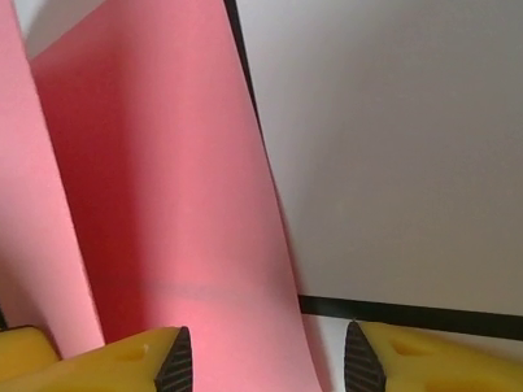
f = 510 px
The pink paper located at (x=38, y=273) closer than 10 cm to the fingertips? Yes.
